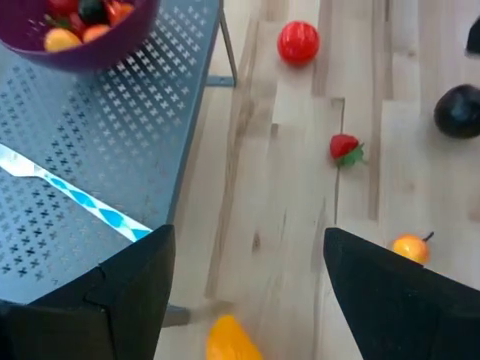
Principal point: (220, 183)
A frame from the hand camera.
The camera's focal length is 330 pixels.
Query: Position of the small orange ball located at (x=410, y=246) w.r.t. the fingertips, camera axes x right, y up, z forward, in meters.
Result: [0.174, -0.043, 0.203]
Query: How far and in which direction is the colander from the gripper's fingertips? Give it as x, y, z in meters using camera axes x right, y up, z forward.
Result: [-0.189, 0.158, 0.178]
